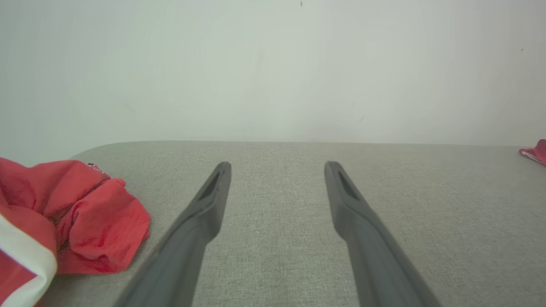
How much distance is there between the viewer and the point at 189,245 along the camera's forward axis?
0.069m

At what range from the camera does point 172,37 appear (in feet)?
1.616

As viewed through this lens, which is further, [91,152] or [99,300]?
[91,152]

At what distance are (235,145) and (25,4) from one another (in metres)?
0.539

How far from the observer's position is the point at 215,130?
1.956ft

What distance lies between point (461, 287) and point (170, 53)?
0.599 m

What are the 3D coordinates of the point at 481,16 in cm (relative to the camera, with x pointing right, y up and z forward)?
(47.2, 31.2, 50.0)

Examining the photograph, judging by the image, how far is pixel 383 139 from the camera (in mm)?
639

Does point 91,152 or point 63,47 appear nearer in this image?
point 91,152

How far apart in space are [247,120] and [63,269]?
0.453 metres

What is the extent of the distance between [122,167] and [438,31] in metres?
0.692

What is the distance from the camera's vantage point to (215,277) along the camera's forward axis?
0.652 ft

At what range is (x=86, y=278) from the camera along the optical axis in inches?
7.68

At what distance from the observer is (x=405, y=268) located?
0.201ft

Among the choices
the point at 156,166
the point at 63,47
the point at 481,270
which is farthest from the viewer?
the point at 63,47

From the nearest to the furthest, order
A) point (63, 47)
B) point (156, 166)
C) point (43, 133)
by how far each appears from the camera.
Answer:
point (156, 166) < point (63, 47) < point (43, 133)

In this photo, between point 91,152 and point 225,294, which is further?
point 91,152

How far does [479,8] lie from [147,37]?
735mm

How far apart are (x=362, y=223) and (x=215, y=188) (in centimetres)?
5.3

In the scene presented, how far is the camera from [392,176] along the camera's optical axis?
0.333m

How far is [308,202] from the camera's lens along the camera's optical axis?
27.8 centimetres

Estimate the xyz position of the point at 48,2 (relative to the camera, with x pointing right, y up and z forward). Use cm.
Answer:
(-46.3, 31.1, 44.7)

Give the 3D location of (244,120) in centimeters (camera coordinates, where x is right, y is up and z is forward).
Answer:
(-7.4, 8.3, 58.8)
